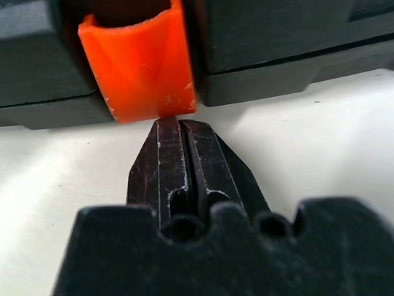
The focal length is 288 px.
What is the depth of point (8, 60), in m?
0.07
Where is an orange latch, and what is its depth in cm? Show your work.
Position in the image: (138, 68)
Edges: (91, 69), (189, 53)
Size in the image = √((189 − 91)² + (69 − 53)²) = 99 px
Real size ≈ 2.7 cm
Distance from the camera = focal length × real size ÷ size in the image = 288 × 2.7 ÷ 99 = 7.9 cm
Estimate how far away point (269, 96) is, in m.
0.10
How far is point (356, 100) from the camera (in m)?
0.11
